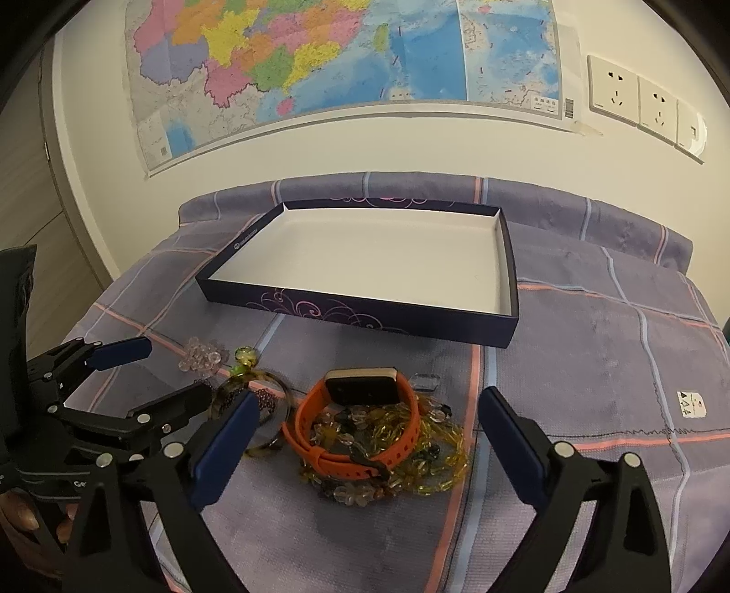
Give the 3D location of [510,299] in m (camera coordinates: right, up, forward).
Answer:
(0.110, 0.013, 0.194)

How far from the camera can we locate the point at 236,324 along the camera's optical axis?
238 millimetres

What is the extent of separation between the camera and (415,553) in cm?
9.8

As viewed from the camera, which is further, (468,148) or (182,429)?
(468,148)

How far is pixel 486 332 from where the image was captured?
0.583 ft

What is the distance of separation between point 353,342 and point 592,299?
0.224m

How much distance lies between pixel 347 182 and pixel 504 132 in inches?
9.70

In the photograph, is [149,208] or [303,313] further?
[149,208]

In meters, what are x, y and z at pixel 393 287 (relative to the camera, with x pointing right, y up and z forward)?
(0.024, 0.026, 0.246)

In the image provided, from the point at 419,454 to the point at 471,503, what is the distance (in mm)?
40

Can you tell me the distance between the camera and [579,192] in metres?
0.289

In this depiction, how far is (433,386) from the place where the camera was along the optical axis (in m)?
0.170

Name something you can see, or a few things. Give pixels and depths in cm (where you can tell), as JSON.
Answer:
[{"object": "small white label", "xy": [690, 403]}, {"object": "orange watch", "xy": [360, 424], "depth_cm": 14.7}]

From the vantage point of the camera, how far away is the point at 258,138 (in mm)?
398

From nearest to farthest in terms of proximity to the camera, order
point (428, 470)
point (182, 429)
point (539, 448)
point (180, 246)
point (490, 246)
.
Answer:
point (539, 448), point (428, 470), point (182, 429), point (490, 246), point (180, 246)

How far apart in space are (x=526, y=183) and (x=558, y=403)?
316 mm

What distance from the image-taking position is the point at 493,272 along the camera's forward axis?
0.804ft

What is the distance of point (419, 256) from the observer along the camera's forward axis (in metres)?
0.275
